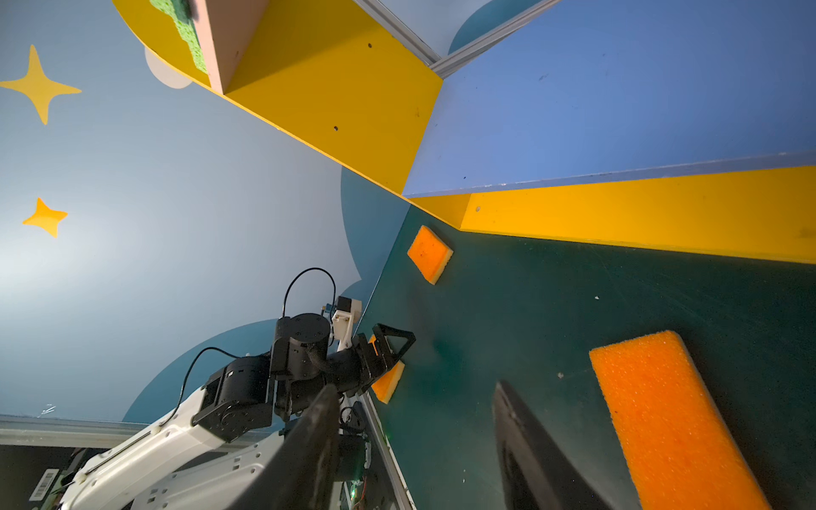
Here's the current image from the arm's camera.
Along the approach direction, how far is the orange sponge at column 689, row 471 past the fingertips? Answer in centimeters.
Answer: 4.4
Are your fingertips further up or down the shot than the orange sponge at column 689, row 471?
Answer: up
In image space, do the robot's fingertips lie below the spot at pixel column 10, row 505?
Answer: no
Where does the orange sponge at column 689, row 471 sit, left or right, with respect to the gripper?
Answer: right
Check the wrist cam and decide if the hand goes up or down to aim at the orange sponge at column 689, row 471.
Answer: down
